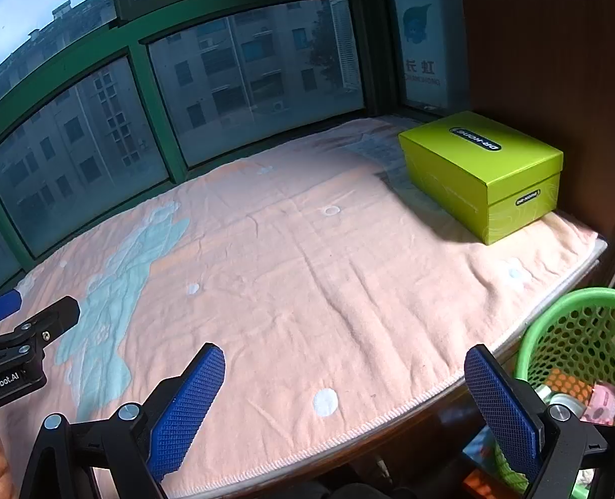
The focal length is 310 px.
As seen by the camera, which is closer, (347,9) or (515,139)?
(515,139)

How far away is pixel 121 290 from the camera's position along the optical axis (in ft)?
1.484

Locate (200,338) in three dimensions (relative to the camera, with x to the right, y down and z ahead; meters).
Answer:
(-0.124, 0.099, 0.327)

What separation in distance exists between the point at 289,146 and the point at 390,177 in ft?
1.154

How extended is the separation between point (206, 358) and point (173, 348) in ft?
0.881

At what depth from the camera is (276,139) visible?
2.733ft

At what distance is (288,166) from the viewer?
26.07 inches

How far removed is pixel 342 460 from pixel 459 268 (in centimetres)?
23.1

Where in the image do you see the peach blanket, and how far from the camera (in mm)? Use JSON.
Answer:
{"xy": [292, 263], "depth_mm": 392}

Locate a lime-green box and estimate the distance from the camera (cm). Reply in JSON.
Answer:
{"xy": [483, 173], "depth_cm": 28.8}

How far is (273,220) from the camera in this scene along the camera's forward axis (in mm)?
490

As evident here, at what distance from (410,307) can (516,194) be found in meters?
0.180

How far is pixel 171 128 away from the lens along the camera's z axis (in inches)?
28.13

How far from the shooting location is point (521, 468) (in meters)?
0.050

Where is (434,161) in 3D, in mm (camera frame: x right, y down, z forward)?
(163, -117, 369)

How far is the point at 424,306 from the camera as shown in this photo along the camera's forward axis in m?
0.281

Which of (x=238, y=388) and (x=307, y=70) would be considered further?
(x=307, y=70)

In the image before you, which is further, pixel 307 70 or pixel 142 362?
pixel 307 70

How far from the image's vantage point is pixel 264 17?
64.1 cm
